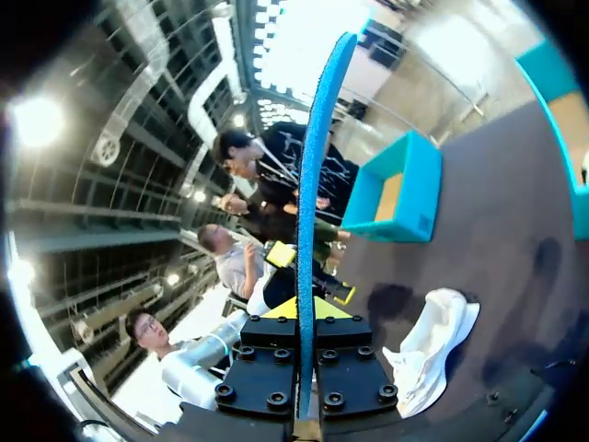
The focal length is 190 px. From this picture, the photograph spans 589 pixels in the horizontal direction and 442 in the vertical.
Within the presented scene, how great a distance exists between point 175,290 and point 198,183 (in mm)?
3956

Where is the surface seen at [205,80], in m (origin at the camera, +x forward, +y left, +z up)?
(3.211, 2.466, 3.532)

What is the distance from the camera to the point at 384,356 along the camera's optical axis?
0.412m

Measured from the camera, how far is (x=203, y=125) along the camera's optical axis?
4.233m

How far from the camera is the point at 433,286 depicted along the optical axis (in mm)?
383

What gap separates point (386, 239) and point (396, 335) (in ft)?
1.104

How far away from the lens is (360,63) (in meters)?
3.720

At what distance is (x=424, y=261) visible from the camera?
0.445 m

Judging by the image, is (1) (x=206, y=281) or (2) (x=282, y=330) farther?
(1) (x=206, y=281)

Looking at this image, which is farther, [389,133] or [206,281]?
[206,281]

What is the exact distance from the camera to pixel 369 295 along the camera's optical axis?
2.080ft

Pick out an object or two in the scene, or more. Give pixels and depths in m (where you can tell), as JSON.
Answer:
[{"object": "insole", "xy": [312, 176], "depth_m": 0.069}, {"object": "sneaker", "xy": [432, 352]}]

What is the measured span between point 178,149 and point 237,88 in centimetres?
253.7

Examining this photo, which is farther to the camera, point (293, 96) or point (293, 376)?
point (293, 96)

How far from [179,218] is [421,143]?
6833mm

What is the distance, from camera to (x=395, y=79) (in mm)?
3329

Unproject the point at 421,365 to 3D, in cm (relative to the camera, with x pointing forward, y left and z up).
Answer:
(20.6, -18.0, -21.8)

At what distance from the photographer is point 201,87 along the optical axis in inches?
128.54
